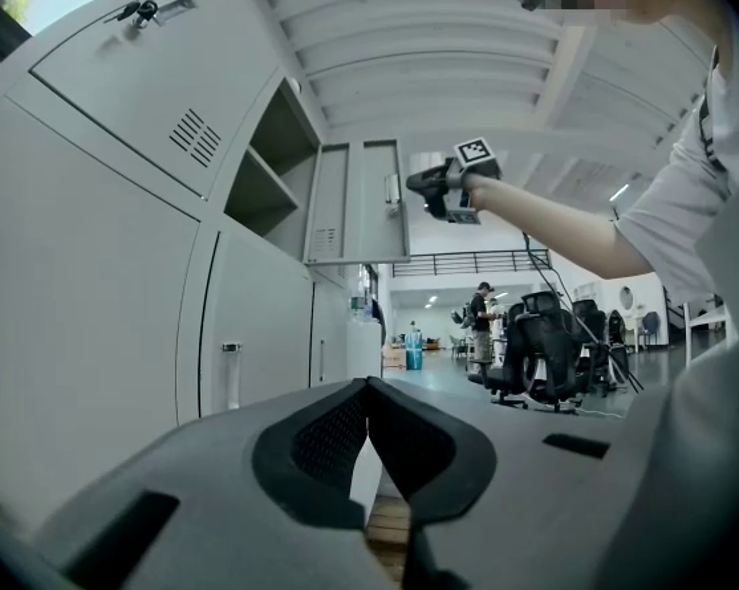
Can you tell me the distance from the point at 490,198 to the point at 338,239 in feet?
1.168

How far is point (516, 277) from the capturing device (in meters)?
5.624

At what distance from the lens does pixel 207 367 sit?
0.660 feet

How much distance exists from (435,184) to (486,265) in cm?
674.8

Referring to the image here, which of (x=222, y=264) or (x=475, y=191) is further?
(x=475, y=191)

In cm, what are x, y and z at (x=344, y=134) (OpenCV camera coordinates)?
(-19.5, -133.1, 136.2)

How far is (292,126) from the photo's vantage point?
449 millimetres

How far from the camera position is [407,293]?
6271mm

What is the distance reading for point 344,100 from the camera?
1140 mm

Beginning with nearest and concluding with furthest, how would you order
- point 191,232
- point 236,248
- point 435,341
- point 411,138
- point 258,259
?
1. point 191,232
2. point 236,248
3. point 258,259
4. point 411,138
5. point 435,341

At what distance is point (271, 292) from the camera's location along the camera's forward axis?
0.335 m

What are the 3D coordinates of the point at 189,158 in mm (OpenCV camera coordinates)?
(-217, -163, 157)

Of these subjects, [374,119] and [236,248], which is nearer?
[236,248]

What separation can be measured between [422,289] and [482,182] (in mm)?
6055

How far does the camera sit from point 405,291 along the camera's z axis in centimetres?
627.6

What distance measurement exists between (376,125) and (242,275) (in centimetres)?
173.0

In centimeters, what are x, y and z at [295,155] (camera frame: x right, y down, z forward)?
(-24.9, -47.3, 56.3)

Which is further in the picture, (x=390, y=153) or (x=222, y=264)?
(x=390, y=153)

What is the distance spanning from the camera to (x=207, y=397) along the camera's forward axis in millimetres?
195

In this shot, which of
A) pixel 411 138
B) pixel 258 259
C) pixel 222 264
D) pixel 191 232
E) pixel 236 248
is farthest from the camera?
pixel 411 138

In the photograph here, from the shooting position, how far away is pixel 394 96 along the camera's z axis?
1110 millimetres

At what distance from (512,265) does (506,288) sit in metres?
0.832

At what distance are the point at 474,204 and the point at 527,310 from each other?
148.1 centimetres
